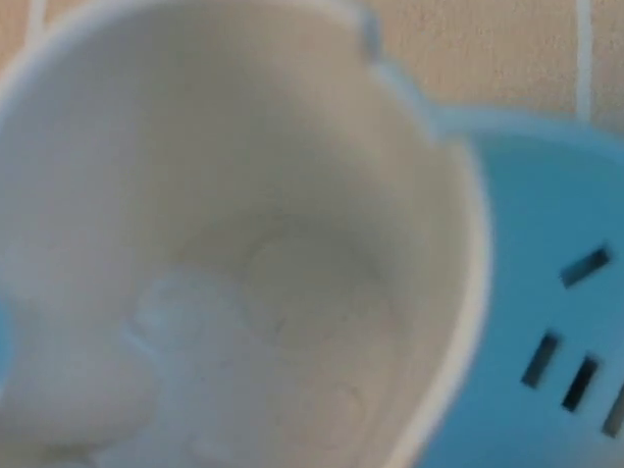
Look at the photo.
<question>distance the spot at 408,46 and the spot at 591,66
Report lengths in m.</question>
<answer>0.027</answer>
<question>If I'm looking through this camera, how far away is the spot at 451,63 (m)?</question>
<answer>0.130</answer>
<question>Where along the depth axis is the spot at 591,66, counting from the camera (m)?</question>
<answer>0.130</answer>
